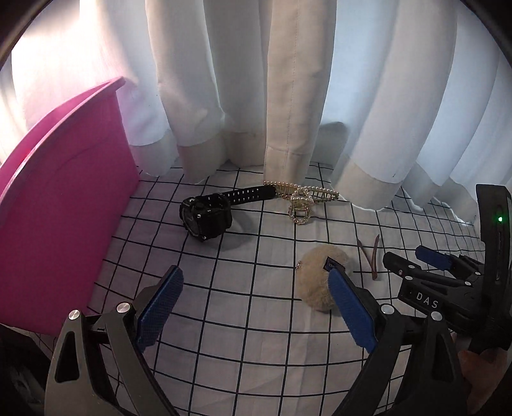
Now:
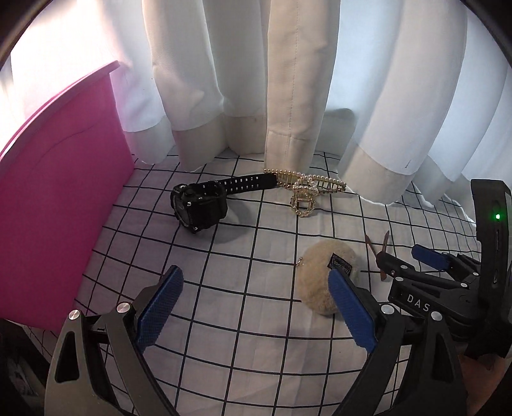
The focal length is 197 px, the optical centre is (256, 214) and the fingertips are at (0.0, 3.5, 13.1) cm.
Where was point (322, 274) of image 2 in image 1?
[319, 275]
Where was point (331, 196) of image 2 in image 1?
[325, 204]
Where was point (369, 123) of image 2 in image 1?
[360, 136]
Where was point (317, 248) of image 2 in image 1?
[314, 252]
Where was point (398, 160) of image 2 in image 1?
[387, 170]
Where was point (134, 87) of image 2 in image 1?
[140, 103]
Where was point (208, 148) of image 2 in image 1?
[211, 162]
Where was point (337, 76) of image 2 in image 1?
[331, 91]
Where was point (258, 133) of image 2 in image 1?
[257, 147]
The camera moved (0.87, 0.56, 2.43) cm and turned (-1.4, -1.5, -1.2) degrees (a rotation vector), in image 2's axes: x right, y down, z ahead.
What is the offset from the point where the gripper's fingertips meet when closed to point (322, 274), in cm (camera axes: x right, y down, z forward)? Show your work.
Match in image 1: (319, 275)
Lens distortion: small
Without the rotation = (319, 275) rotated by (1.4, 1.5, 1.2) degrees = (323, 272)
Parallax in y = 272 - 274 = -2 px, too small to triangulate
Depth: about 15.4 cm
Right of the camera: about 5.6 cm
Down from the camera: about 5.1 cm
Offset = (right, down, depth) - fingertips = (5.6, 5.1, 15.4) - (0.0, 3.5, 13.1) = (5.6, 1.6, 2.3) cm
Between the fingers? no
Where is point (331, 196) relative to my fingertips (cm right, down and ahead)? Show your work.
Match in image 1: (325, 204)
Lens distortion: small
Without the rotation = (325, 204) rotated by (1.4, 1.5, 1.2) degrees = (331, 201)
Parallax in y = 201 - 196 = 5 px, too small to triangulate
Depth: about 26.0 cm
Right of the camera: about 10.5 cm
Down from the camera: about -2.5 cm
Offset = (right, down, depth) - fingertips = (10.5, -2.5, 26.0) - (0.0, 3.5, 13.1) = (10.5, -6.0, 12.9) cm
Between the fingers? no
